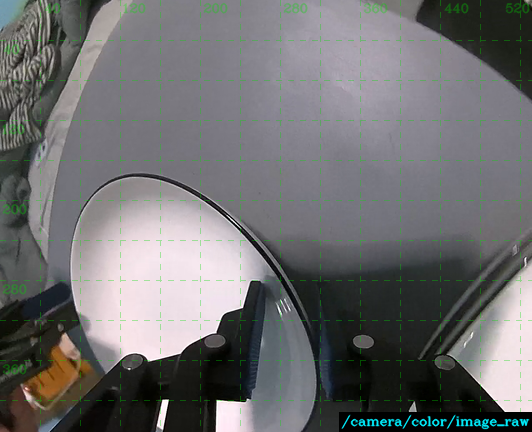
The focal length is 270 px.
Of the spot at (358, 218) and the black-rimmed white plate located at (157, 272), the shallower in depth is the spot at (358, 218).
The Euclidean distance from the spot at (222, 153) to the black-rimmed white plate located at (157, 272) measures 8 cm.
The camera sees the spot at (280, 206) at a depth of 13 cm.
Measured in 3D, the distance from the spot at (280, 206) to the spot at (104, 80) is 17 cm.
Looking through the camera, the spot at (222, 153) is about 13 cm away.
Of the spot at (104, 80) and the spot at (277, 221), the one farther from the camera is the spot at (104, 80).
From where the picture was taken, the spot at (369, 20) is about 10 cm away.
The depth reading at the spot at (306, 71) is 11 cm.
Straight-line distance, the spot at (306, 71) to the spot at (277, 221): 7 cm.
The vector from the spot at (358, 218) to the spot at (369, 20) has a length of 10 cm.
